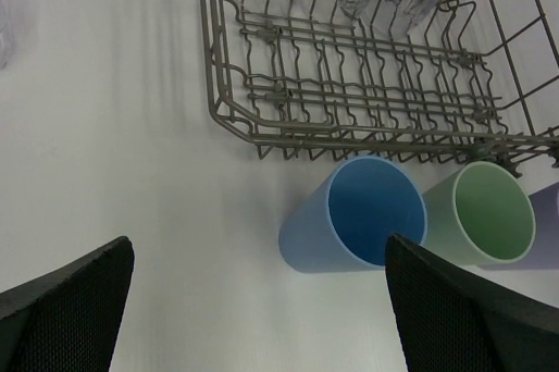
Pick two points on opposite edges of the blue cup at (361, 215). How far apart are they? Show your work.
Real size ~ 13.5 cm
Opposite edges: (286, 261), (414, 184)
Apparent size = sqrt((414 - 286)**2 + (261 - 184)**2) = 149 px
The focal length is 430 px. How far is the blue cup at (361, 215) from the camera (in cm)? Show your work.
Depth = focal length * real size / apparent size = 430 * 13.5 / 149 = 39.0 cm
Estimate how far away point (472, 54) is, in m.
0.592
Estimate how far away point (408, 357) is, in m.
0.124
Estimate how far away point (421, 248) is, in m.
0.127
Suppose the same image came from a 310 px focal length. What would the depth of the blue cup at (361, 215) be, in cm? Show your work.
Depth = focal length * real size / apparent size = 310 * 13.5 / 149 = 28.1 cm
